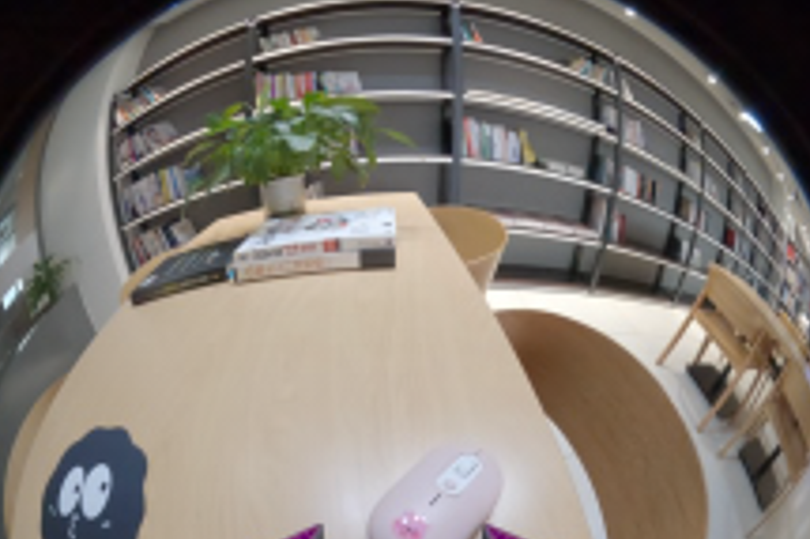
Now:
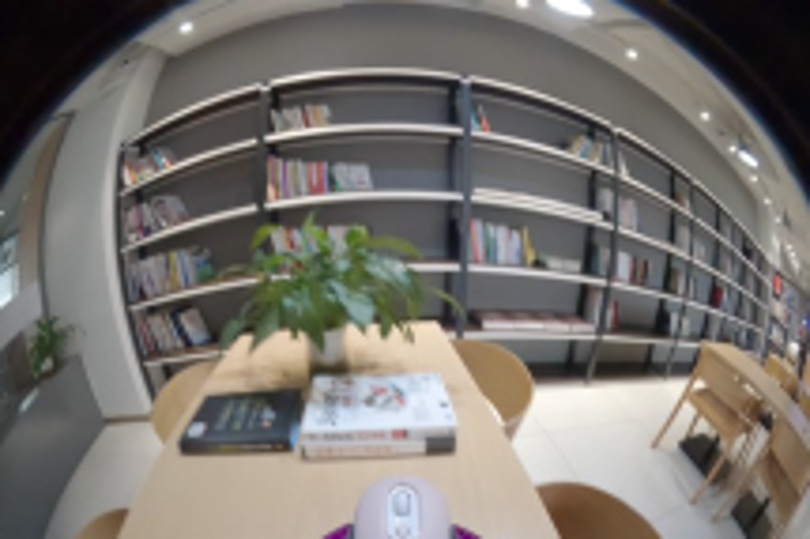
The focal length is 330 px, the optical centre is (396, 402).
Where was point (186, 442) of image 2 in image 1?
[136, 293]
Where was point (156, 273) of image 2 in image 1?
[148, 192]
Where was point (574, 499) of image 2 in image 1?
[546, 331]
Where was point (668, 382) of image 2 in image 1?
[677, 308]
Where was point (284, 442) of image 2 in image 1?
[220, 271]
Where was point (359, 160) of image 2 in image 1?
[349, 68]
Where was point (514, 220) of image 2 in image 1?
[511, 122]
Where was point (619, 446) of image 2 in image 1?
hidden
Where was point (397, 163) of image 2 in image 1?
[388, 70]
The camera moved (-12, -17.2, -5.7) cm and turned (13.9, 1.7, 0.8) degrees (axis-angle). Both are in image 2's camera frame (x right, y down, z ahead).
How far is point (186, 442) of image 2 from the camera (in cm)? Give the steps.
Match in image 1: (136, 293)
Lens distortion: too large to triangulate
Depth ≈ 54.6 cm
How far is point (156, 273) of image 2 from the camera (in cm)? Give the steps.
Match in image 1: (148, 192)
Lens distortion: too large to triangulate
Depth ≈ 159.7 cm
